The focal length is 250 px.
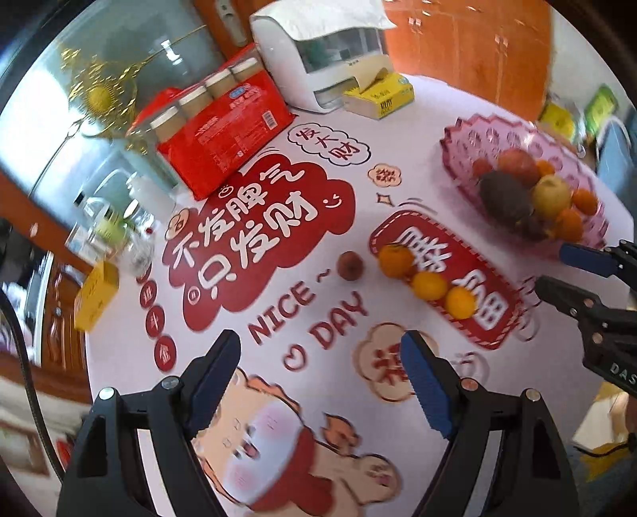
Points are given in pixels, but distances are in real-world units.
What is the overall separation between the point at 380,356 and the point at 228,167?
42.4 centimetres

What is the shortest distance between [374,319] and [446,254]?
11.8 cm

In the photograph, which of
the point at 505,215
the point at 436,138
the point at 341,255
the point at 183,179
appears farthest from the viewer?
the point at 183,179

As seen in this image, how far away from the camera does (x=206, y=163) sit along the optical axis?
0.392 metres

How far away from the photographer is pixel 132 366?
1.040 ft

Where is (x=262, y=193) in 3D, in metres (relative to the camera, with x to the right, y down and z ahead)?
(-0.094, -0.132, 0.400)

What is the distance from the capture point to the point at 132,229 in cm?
45.5

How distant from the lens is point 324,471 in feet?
0.633

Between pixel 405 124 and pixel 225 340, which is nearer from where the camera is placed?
pixel 225 340

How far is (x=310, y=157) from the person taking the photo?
411mm

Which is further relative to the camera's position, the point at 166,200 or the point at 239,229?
the point at 166,200

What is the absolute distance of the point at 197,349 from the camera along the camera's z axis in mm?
298

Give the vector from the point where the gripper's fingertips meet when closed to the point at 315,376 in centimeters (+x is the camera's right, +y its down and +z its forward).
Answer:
(-0.2, 7.9, 11.5)

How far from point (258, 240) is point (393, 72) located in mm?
464

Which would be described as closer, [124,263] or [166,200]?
[124,263]

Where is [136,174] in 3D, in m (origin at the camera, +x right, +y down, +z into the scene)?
(-0.371, -0.196, 0.374)

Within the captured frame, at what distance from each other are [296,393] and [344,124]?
1.588 feet

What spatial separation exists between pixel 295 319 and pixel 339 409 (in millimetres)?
114

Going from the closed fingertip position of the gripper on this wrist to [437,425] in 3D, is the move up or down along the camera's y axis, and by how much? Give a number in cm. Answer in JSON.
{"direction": "down", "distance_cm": 1.9}

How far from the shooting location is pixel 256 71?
0.364m

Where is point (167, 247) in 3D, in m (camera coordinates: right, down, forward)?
(-0.295, -0.045, 0.418)

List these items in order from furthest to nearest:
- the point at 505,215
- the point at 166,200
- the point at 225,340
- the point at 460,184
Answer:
the point at 166,200 → the point at 460,184 → the point at 505,215 → the point at 225,340

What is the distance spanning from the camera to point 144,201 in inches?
16.20

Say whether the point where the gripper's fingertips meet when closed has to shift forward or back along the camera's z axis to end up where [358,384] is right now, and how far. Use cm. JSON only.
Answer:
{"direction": "forward", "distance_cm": 10.0}

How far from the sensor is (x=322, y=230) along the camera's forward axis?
329 mm

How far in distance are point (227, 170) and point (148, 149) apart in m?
0.252

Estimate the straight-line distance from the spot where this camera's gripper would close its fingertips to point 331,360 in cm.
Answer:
13.5
